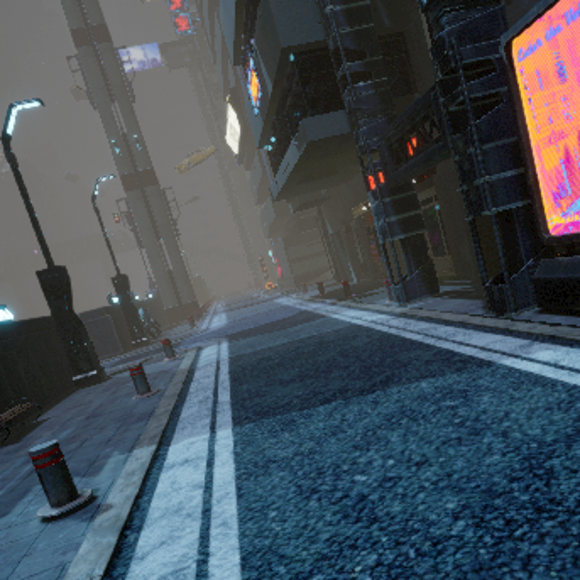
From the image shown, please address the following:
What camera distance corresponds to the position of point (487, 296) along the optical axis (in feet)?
25.1

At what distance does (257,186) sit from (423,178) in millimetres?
30942

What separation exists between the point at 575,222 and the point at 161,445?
7.30m

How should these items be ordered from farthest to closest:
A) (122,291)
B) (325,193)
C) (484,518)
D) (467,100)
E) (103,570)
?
(325,193) → (122,291) → (467,100) → (103,570) → (484,518)

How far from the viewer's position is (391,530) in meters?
2.76

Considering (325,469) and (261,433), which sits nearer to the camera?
(325,469)

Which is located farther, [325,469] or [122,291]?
[122,291]

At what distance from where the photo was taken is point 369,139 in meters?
11.6

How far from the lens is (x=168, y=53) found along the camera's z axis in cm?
6812

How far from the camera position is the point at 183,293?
3823 centimetres

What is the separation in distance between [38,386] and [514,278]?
10.5 meters

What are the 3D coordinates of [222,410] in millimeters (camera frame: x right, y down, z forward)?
(-825, 1564, 6968)

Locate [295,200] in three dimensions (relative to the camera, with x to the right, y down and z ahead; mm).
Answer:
(415, -3971, 25516)

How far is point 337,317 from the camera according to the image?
13.7m

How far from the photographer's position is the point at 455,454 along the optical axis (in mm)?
3448

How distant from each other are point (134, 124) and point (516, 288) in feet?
115

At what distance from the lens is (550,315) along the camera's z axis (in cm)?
648

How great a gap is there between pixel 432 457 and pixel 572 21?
280 inches

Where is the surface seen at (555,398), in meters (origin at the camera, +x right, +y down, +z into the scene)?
(2.05, 0.83, 3.86)

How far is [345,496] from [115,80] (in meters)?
38.9

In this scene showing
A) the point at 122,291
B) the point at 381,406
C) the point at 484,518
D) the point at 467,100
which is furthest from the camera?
the point at 122,291

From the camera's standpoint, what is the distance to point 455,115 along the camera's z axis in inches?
310

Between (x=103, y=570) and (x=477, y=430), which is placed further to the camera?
(x=477, y=430)
